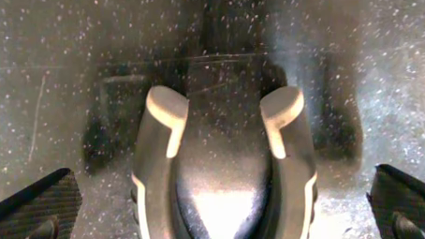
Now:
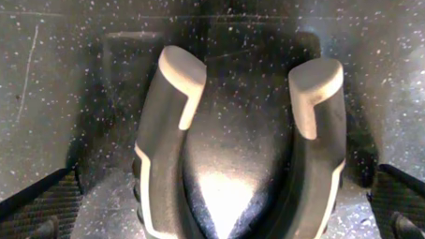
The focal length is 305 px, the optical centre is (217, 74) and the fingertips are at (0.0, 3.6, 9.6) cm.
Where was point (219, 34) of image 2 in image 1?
[197, 72]
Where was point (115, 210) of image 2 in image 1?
[119, 235]
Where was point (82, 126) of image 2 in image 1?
[86, 160]
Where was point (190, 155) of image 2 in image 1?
[182, 179]
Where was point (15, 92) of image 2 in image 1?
[26, 134]
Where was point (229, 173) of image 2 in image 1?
[219, 193]
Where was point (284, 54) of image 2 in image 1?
[255, 85]
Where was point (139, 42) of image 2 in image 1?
[130, 84]
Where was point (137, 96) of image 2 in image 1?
[132, 130]
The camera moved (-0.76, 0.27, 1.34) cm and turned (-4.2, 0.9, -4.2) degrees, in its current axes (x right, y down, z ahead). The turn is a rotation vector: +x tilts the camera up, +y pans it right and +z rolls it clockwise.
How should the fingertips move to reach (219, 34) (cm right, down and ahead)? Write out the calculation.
Match in image 1: (197, 72)
Lens distortion: small
Corrected for the turn = (197, 72) rotated by (4.2, -0.9, 4.2) degrees = (193, 48)
Shift in x = 193 - 219 = -26 px
Pixels from centre = 193 - 217 = -24 px
Depth = (focal length * move right - pixels from centre * move ahead) / shift = (305 * (-0.76) - (-24) * 1.34) / (-26) = (-231.8 - (-32.16)) / (-26) = -199.64 / (-26) = 7.7 cm
Right of the camera = (x - centre x) * depth / focal length = (219 - 217) * 7.7 / 305 = 0.1 cm
Down from the camera = (y - centre y) * depth / focal length = (34 - 74) * 7.7 / 305 = -1.0 cm
Offset = (right, down, depth) - fingertips = (0.1, -1.0, 7.7) - (0.0, 3.6, 9.6) = (0.1, -4.6, -1.9) cm
Between the fingers? no
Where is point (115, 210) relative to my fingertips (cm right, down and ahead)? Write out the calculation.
Match in image 1: (119, 235)
Lens distortion: small
Corrected for the turn = (119, 235) rotated by (4.2, -0.9, 4.2) degrees = (107, 201)
Shift in y = 201 - 210 = -9 px, too small to triangulate
Estimated depth ~ 10.1 cm
Right of the camera = (x - centre x) * depth / focal length = (115 - 217) * 10.1 / 305 = -3.4 cm
Down from the camera = (y - centre y) * depth / focal length = (210 - 74) * 10.1 / 305 = 4.5 cm
Offset = (right, down, depth) - fingertips = (-3.4, 4.5, 10.1) - (0.0, 3.6, 9.6) = (-3.4, 0.9, 0.5) cm
Between the fingers? maybe
